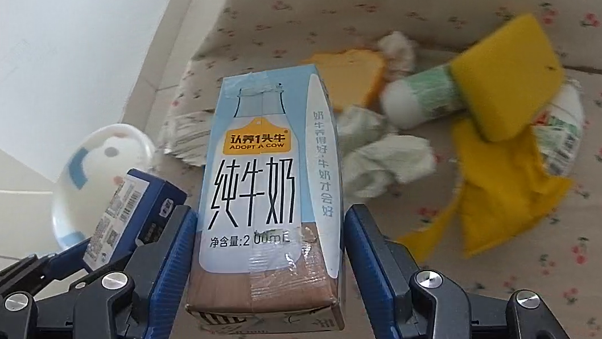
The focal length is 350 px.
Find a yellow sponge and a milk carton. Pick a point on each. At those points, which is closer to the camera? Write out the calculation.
Yellow sponge: at (505, 74), depth ≈ 18.0 cm
Milk carton: at (266, 179), depth ≈ 12.0 cm
Comparison: 12.0 < 18.0
Closer to the camera: milk carton
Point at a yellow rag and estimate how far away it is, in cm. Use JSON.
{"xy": [501, 190], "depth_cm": 16.8}
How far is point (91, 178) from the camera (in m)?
0.471
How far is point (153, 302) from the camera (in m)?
0.072
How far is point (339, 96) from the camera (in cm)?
28.2
